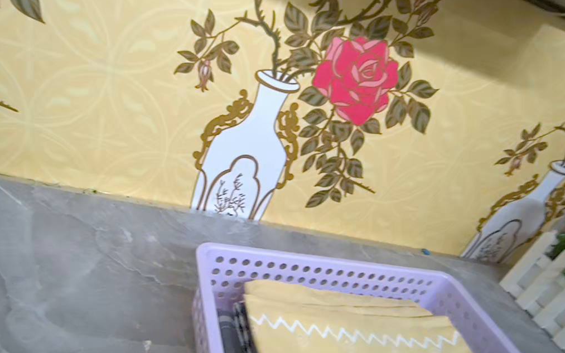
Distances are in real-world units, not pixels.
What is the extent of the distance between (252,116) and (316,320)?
0.932ft

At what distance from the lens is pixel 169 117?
1.647 ft

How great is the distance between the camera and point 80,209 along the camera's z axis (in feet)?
1.468

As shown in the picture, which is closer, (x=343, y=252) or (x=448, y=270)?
(x=343, y=252)

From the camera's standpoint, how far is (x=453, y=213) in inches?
29.55

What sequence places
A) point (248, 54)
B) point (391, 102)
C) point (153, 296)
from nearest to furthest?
point (153, 296), point (248, 54), point (391, 102)

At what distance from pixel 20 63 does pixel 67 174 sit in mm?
148

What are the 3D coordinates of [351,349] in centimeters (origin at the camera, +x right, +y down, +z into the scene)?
(6.3, 15.5, 36.2)

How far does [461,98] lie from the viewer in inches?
24.74

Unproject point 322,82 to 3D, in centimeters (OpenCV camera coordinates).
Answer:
(5.0, -11.9, 54.8)

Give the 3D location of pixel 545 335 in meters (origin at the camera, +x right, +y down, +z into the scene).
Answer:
(0.403, 0.239, 0.652)

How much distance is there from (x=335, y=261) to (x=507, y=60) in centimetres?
39.7

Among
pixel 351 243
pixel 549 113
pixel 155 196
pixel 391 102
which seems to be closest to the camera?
pixel 155 196

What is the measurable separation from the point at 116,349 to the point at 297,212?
38.2 centimetres

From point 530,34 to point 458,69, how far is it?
0.103 meters

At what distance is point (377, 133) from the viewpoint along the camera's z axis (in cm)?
61.6

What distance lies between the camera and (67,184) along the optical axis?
0.498m

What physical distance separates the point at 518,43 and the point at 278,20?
354 millimetres

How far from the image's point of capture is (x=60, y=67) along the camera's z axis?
42.9cm

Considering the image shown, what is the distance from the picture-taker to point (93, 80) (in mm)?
448

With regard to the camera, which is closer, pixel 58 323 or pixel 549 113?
pixel 58 323

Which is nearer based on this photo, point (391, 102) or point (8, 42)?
point (8, 42)

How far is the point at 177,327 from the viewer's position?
368 millimetres
